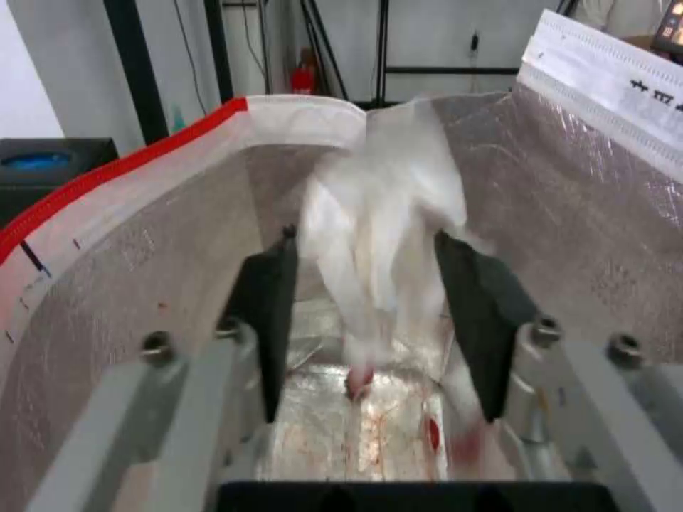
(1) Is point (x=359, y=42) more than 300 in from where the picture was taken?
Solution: no
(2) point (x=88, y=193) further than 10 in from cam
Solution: no
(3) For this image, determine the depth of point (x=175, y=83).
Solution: 37.2 in
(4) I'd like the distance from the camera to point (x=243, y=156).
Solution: 10.4 in
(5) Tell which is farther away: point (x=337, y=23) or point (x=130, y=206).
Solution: point (x=337, y=23)
